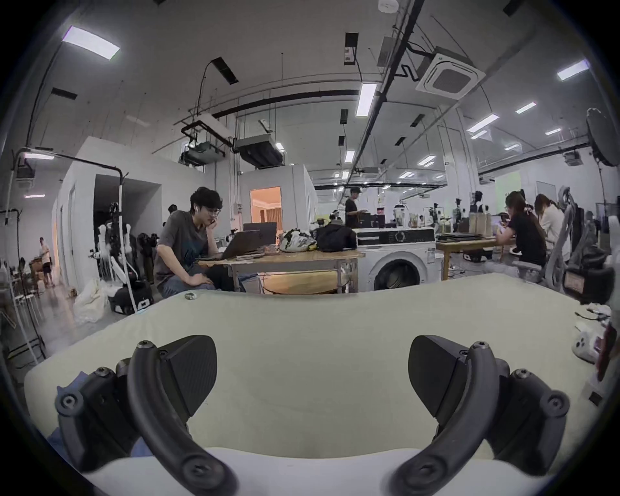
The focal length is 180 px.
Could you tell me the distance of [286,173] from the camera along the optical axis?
5.85 metres

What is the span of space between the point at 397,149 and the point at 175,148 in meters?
9.12

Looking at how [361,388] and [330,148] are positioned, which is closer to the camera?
[361,388]

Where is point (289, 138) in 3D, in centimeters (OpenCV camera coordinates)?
(-86.0, -466.6, 686.4)

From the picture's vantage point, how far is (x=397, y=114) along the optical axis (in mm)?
5224

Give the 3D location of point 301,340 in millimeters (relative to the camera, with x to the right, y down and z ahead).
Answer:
(-25, 262, 484)

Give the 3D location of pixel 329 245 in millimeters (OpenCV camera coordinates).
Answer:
(114, -19, 1098)

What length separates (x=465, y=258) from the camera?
3.12 m

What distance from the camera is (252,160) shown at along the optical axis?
505.8 centimetres

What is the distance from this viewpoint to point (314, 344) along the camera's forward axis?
459mm

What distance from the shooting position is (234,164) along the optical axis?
5.53 metres

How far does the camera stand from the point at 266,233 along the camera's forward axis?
54.06 inches

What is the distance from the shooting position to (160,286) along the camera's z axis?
40.00 inches

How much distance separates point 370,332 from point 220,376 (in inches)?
16.53

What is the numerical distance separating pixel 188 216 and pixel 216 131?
367.4 cm

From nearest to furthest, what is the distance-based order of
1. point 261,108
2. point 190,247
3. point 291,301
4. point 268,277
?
point 291,301
point 190,247
point 268,277
point 261,108

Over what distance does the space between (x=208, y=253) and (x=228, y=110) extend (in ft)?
12.35

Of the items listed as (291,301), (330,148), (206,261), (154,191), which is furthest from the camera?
(330,148)

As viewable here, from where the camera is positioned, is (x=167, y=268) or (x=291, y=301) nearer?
(x=291, y=301)

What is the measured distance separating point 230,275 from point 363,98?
151.33 inches

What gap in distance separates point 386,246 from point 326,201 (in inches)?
283.51

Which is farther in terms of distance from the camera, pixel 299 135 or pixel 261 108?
pixel 299 135

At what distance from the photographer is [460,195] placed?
14.867 feet
